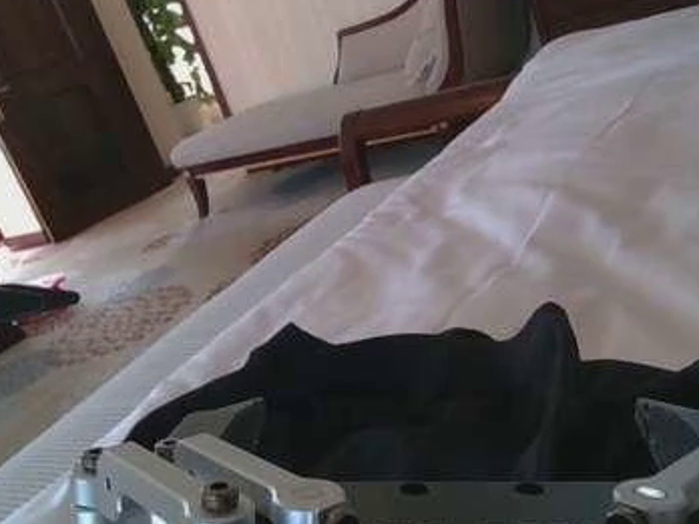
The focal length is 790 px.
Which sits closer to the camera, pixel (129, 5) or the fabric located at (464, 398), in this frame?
The fabric located at (464, 398)
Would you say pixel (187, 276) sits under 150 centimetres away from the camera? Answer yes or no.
No
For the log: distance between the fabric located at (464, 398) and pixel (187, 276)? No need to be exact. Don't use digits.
Two hundred eighty-eight centimetres
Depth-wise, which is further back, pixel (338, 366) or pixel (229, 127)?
Pixel (229, 127)
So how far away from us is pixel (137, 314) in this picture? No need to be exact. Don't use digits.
Two hundred ninety-seven centimetres
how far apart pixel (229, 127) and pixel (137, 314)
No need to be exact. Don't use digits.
One hundred twenty-three centimetres
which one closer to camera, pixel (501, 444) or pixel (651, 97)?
Pixel (501, 444)
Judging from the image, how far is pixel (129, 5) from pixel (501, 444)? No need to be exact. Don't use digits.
Five hundred fifteen centimetres
